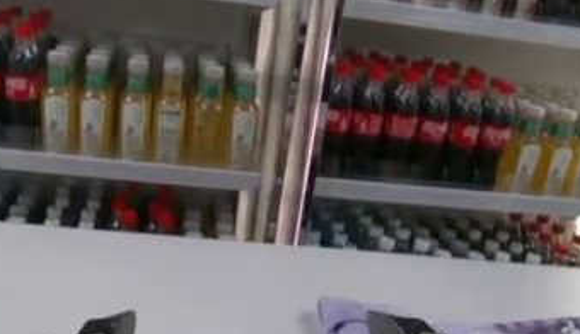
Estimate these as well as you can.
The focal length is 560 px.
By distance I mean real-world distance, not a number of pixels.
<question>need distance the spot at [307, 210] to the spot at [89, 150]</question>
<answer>43.8 cm</answer>
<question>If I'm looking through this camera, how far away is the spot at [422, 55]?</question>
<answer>152.5 cm</answer>
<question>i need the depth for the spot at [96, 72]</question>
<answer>103.8 cm</answer>
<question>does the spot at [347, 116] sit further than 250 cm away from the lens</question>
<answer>nope</answer>
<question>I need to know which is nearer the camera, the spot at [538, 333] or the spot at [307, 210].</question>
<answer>the spot at [538, 333]</answer>
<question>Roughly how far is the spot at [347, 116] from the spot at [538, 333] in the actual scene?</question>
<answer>72.0 cm</answer>
